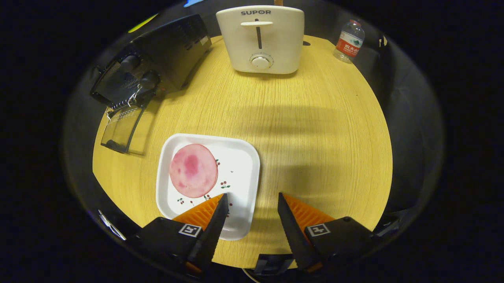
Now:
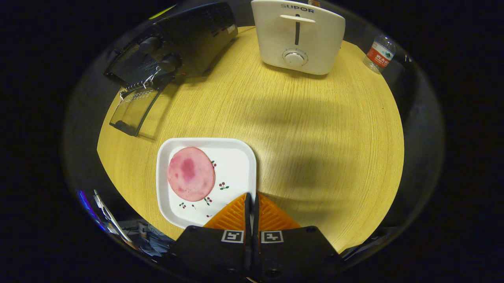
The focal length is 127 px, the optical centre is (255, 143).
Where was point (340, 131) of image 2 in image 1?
[315, 123]
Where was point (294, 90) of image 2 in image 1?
[265, 92]
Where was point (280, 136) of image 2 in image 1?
[257, 136]
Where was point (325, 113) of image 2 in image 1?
[298, 109]
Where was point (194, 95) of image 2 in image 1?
[175, 109]
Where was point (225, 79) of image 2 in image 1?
[202, 90]
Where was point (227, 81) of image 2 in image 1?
[203, 92]
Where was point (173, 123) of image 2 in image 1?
[159, 137]
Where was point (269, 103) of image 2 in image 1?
[243, 107]
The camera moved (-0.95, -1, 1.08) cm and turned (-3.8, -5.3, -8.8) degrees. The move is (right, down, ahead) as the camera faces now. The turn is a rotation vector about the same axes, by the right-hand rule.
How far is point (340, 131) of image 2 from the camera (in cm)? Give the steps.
Match in image 1: (315, 123)
Lens distortion: too large to triangulate
Estimated depth: about 14.0 cm
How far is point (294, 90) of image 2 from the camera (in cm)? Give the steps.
Match in image 1: (265, 92)
Lens distortion: too large to triangulate
Estimated depth: about 16.4 cm
